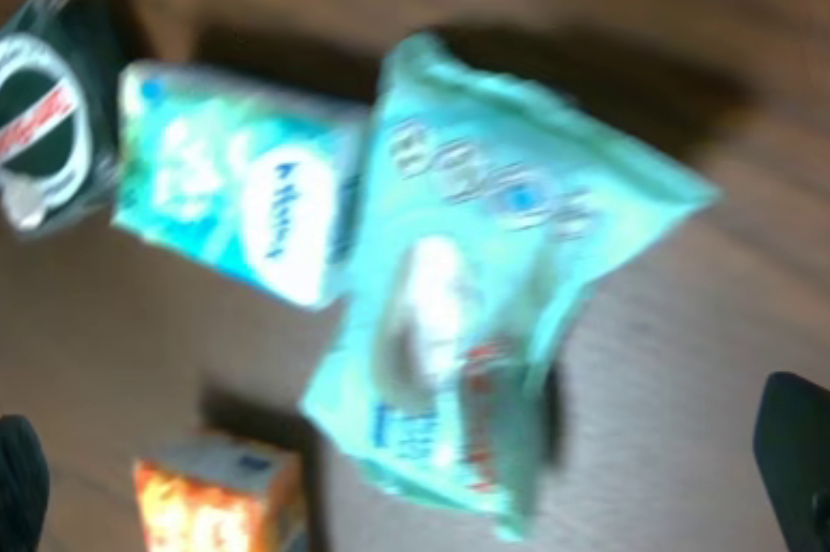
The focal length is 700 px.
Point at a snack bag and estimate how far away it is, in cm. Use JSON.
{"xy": [220, 486], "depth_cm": 21.6}
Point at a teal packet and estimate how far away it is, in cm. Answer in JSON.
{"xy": [517, 196], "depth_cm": 14.9}
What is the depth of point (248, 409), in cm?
24.1
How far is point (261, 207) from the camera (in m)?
0.180
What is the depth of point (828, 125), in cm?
14.7
